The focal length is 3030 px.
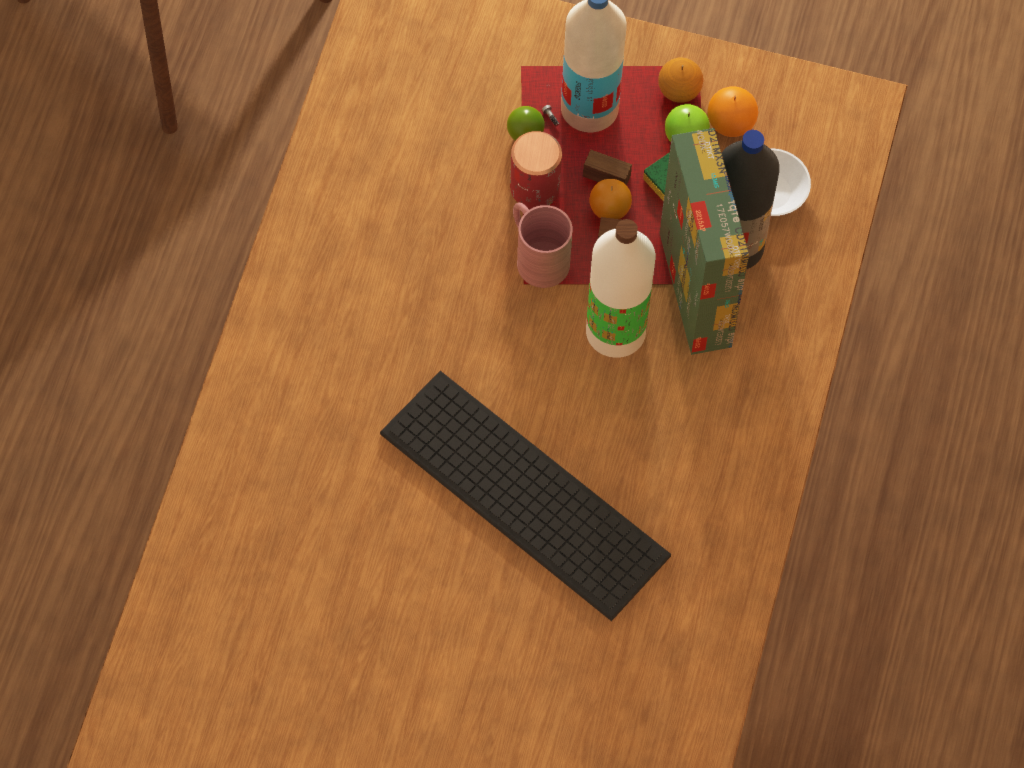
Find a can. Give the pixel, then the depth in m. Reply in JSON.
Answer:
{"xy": [535, 169], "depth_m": 4.413}

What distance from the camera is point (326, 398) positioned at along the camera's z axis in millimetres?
4372

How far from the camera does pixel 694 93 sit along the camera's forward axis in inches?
179.43

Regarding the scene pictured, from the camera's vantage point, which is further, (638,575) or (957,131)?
(957,131)

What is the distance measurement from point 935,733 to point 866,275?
2.708 ft

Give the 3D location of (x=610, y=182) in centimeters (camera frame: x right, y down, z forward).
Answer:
(14.5, -29.7, 446.9)

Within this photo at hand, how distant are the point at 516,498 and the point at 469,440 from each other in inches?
4.38

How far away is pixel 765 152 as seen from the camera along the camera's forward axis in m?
4.238

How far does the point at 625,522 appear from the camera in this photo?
168.56 inches

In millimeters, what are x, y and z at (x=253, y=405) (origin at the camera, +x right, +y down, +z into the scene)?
(-372, 31, 4366)

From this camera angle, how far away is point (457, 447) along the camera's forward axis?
170.23 inches

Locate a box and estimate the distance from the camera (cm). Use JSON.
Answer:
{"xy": [703, 241], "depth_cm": 416.3}

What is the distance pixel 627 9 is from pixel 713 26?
0.156m

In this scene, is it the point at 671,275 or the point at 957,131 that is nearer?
the point at 671,275

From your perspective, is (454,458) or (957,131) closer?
(454,458)

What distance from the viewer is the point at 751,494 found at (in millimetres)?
4319

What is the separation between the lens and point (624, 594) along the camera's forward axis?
423.3 centimetres

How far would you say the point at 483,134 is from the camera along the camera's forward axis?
4566mm

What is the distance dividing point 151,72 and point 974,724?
1823 mm
